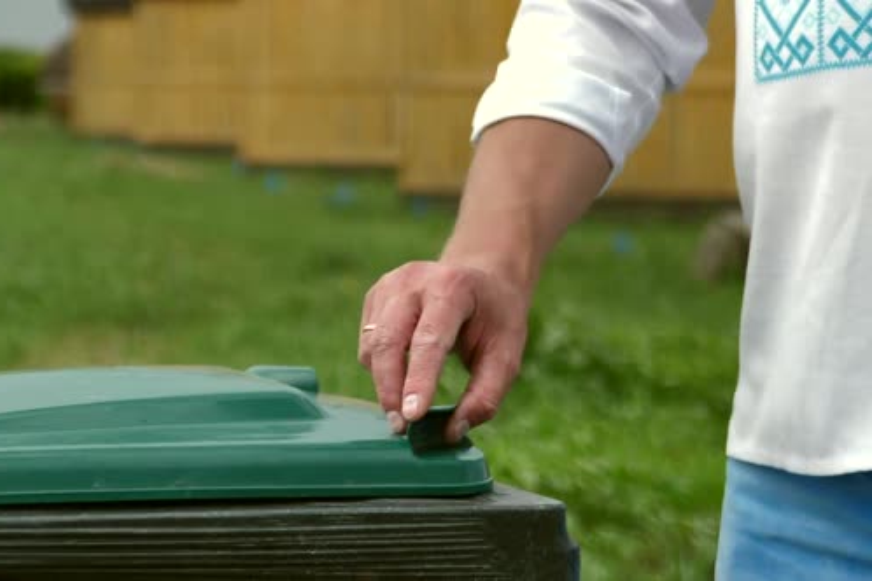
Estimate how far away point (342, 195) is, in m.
15.16
